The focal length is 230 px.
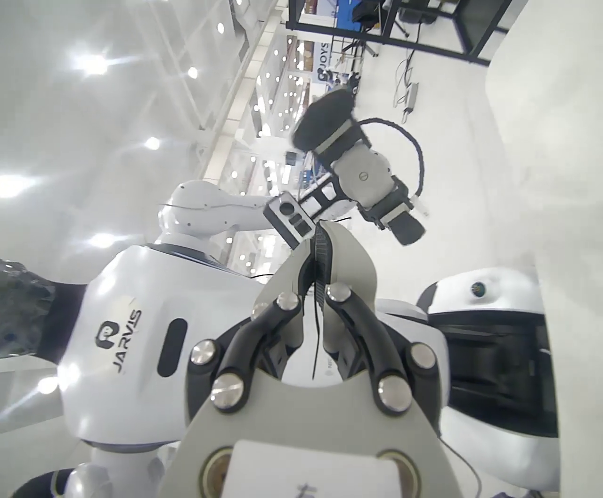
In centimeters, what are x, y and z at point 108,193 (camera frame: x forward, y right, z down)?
(306.5, -284.0, -66.1)

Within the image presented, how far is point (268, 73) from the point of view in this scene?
5488 mm

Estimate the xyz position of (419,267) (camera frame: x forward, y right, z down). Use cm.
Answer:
(168.2, 83.8, 20.6)

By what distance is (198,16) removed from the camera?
146.75 inches

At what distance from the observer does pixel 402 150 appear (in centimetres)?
218.1

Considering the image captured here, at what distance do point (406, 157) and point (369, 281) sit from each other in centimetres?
229.2

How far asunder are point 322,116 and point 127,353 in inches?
13.51

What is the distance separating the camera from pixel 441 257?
1437 mm

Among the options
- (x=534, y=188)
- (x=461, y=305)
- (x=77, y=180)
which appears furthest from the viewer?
(x=77, y=180)

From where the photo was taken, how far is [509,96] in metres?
0.28

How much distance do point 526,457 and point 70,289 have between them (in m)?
0.99

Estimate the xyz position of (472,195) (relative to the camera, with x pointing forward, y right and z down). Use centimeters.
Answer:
(122.9, 90.6, -24.3)

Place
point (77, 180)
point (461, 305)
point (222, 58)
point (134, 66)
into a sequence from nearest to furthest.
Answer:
point (461, 305), point (77, 180), point (134, 66), point (222, 58)

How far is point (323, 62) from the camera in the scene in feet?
14.25

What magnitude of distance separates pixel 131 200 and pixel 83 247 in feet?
3.14

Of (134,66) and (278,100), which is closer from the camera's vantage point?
(134,66)

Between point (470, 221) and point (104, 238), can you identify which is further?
point (104, 238)

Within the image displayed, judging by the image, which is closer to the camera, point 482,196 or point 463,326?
point 463,326

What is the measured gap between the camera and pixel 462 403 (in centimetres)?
68.5

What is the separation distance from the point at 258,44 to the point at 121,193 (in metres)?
4.74

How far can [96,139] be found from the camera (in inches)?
109.16

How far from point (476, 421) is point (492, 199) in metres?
0.97

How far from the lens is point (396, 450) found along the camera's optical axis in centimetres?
4.7
